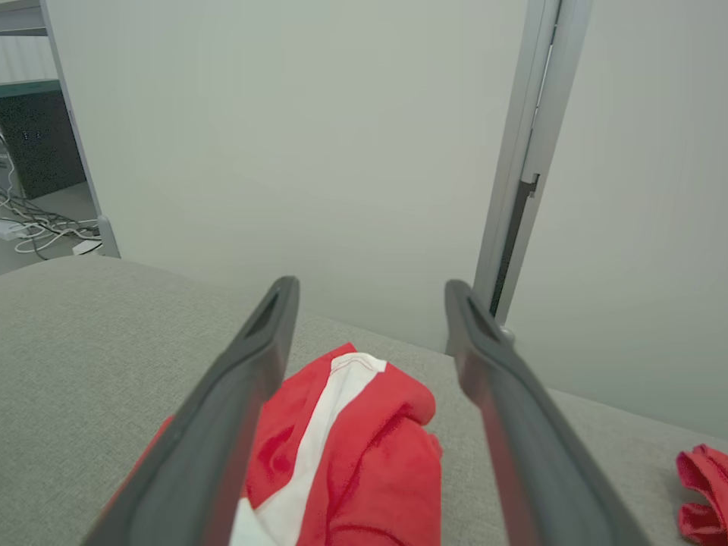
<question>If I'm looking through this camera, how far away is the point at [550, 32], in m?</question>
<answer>0.425</answer>
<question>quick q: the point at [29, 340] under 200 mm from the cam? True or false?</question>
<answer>false</answer>
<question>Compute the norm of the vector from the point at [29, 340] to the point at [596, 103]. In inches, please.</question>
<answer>26.5</answer>
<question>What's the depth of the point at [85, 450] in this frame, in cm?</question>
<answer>26.1</answer>
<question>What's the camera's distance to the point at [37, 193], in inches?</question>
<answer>67.6</answer>
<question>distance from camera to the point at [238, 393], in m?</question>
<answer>0.071</answer>
